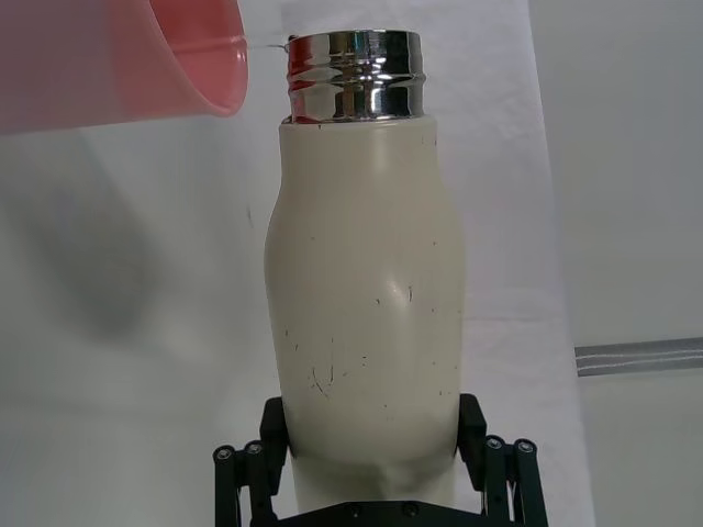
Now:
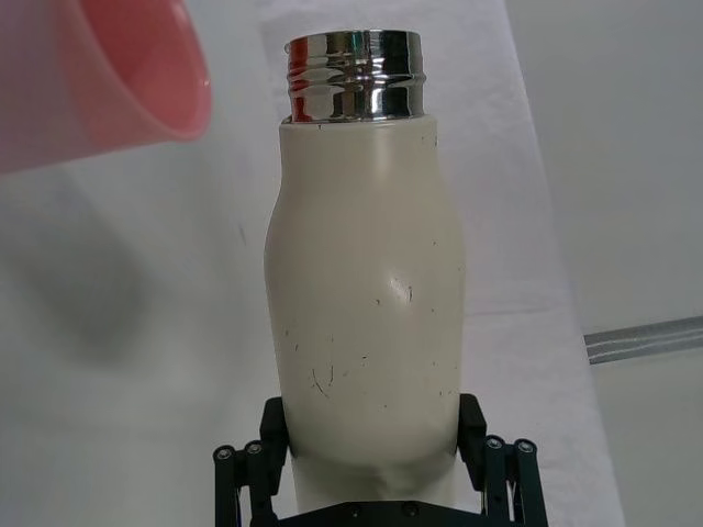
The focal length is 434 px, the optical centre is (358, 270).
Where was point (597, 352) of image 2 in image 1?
[584, 365]
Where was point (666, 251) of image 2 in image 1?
[660, 271]
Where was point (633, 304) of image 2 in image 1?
[623, 320]
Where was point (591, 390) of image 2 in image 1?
[578, 402]
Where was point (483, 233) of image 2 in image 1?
[486, 237]
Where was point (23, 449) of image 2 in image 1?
[22, 427]
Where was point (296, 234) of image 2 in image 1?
moved
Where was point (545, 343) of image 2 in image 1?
[537, 352]
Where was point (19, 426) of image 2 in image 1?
[19, 402]
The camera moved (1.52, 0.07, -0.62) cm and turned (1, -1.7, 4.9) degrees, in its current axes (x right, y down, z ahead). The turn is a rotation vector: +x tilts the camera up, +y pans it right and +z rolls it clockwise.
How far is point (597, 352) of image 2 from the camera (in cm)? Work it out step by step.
In image 1: (584, 365)
Lens distortion: small
Corrected for the turn = (584, 365) rotated by (-1, 1.7, -4.9) degrees = (609, 354)
Shift in x = 609 - 597 = 12 px
Pixels from centre = 609 - 358 = 251 px
Depth = (focal length * move right - pixels from centre * move ahead) / shift = (434 * 1.52 - 251 * (-0.62)) / 12 = (659.68 - (-155.62)) / 12 = 815.3 / 12 = 67.9 cm
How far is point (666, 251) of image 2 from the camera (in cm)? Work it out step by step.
In image 1: (660, 271)
Lens distortion: small
Corrected for the turn = (660, 271) rotated by (-1, 1.7, -4.9) degrees = (679, 252)
Shift in x = 679 - 666 = 13 px
Pixels from centre = 679 - 358 = 321 px
Depth = (focal length * move right - pixels from centre * move ahead) / shift = (434 * 1.52 - 321 * (-0.62)) / 13 = (659.68 - (-199.02)) / 13 = 858.7 / 13 = 66.1 cm
